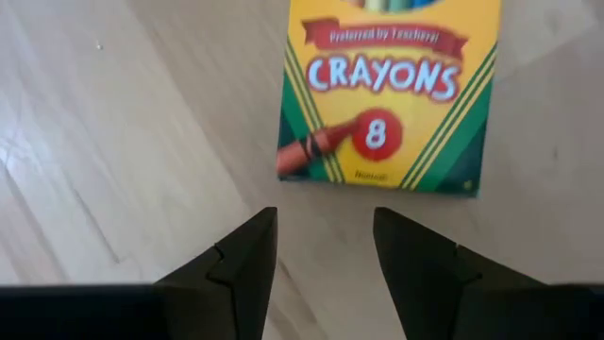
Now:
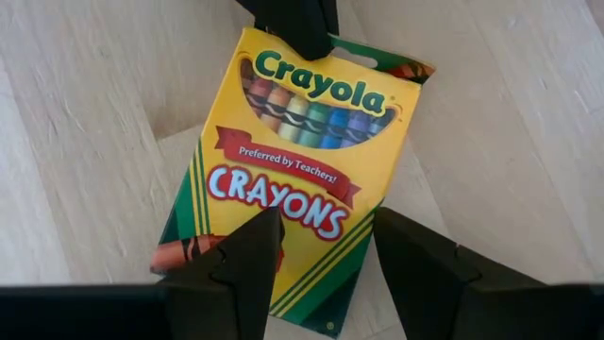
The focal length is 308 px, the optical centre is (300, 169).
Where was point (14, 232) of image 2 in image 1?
[161, 100]
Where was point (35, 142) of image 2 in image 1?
[160, 24]
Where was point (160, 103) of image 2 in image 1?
out of view
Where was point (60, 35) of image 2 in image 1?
out of view
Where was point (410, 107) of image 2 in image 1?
out of view
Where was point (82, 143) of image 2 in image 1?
[196, 16]
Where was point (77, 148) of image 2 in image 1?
[193, 21]
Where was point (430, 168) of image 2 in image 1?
out of view
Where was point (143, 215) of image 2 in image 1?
[258, 65]
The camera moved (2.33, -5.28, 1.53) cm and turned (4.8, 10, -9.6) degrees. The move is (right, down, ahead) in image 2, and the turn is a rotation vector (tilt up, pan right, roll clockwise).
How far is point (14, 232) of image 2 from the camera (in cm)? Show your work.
Match in image 1: (161, 100)
Lens distortion: small
With the camera's turn undone = (161, 100) rotated by (-4.8, -10, 9.6) degrees = (107, 93)
Disparity in y = 93 - 232 = -139 px
Pixels from centre = 93 - 169 = -76 px
Depth = (focal length * move down - pixels from centre * move ahead) / disparity = (308 * (-5.28) - (-76) * 1.53) / (-139) = (-1626.24 - (-116.28)) / (-139) = -1509.96 / (-139) = 10.9 cm
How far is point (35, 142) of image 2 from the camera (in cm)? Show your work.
Match in image 1: (160, 24)
Lens distortion: small
With the camera's turn undone = (160, 24) rotated by (-4.8, -10, 9.6) degrees = (123, 16)
Disparity in y = 16 - 142 = -126 px
Pixels from centre = 16 - 169 = -153 px
Depth = (focal length * move down - pixels from centre * move ahead) / disparity = (308 * (-5.28) - (-153) * 1.53) / (-126) = (-1626.24 - (-234.09)) / (-126) = -1392.15 / (-126) = 11.0 cm
